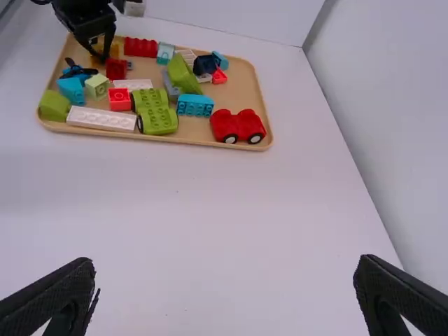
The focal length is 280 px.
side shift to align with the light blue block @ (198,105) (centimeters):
5 left
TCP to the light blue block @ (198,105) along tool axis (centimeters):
40
